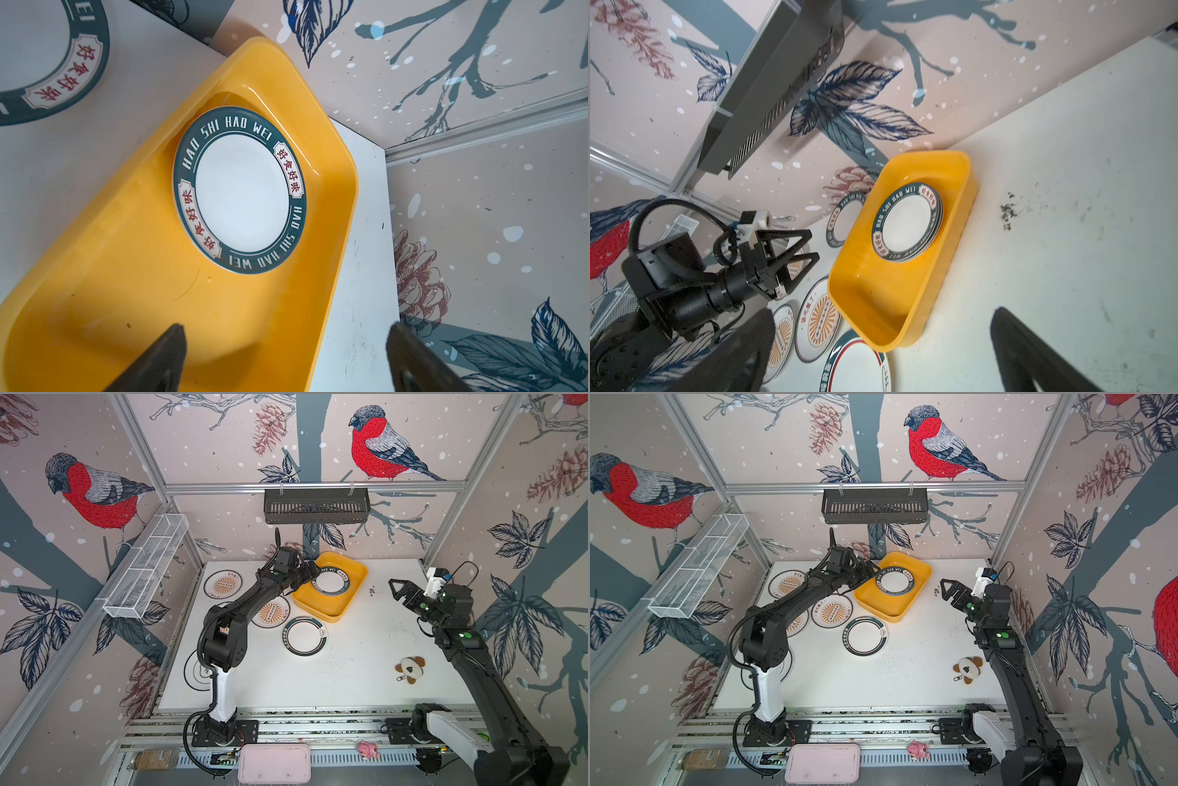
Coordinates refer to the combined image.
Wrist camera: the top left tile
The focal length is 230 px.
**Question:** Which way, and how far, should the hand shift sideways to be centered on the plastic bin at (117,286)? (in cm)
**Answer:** Left 14.0 cm.

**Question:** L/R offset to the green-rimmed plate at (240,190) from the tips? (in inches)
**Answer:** Left 2.0 in.

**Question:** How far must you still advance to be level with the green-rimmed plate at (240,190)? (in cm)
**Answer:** 19.5 cm.

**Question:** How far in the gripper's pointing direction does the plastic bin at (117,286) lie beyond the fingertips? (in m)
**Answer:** 0.086 m.

